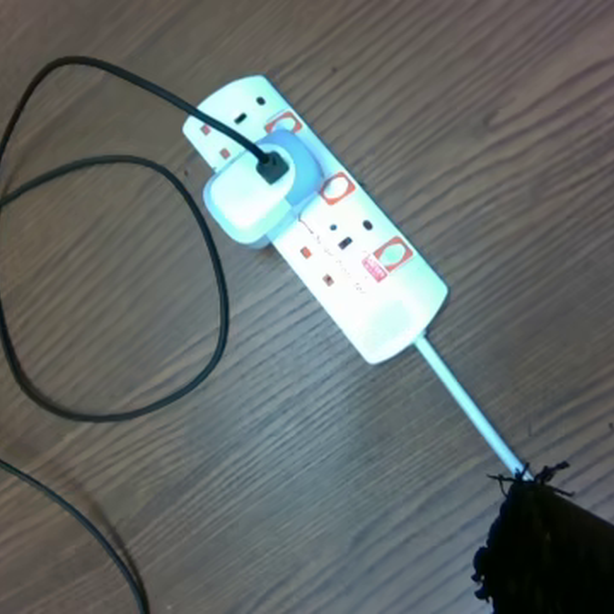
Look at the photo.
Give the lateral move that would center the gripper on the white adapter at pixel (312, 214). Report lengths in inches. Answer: right 2
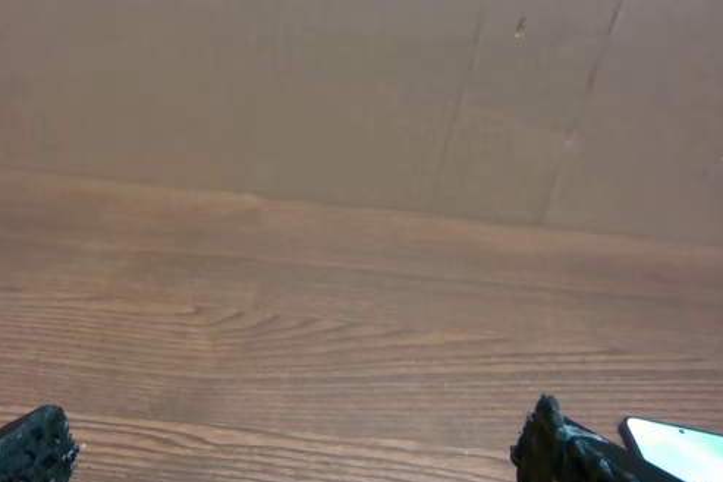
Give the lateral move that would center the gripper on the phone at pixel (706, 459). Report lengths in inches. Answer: right 10
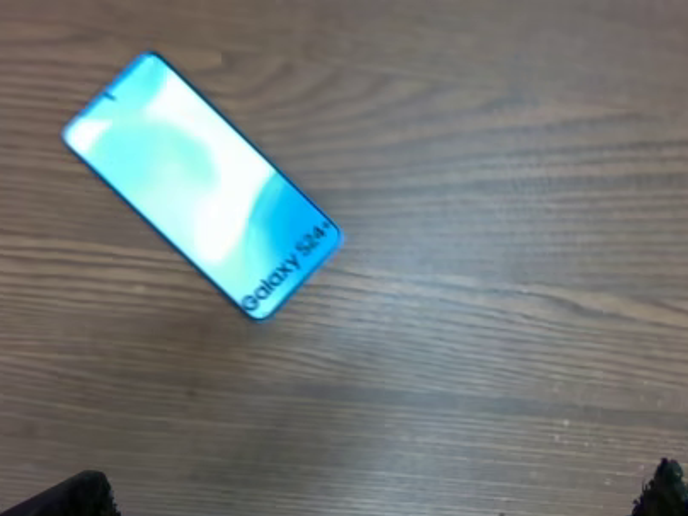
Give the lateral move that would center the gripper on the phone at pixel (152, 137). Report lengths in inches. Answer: left 5
